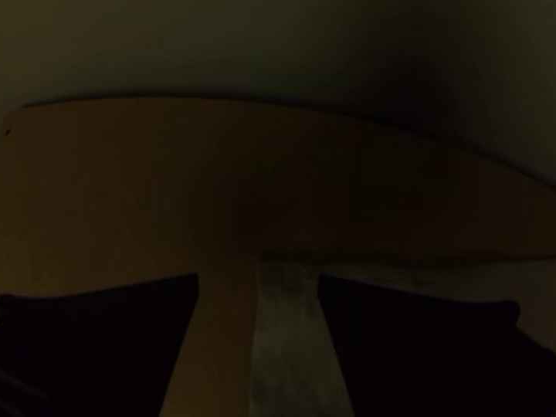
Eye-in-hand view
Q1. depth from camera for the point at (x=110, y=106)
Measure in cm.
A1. Somewhere near 17.4 centimetres.

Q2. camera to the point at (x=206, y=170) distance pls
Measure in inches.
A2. It's 6.5 inches away.

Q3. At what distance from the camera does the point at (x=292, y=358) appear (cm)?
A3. The camera is 13.4 centimetres from the point at (x=292, y=358).

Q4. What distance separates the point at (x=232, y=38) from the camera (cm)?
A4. It's 15.6 centimetres away.

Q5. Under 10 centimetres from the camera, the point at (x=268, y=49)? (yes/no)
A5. No.

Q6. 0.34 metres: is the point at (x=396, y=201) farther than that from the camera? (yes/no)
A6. No.

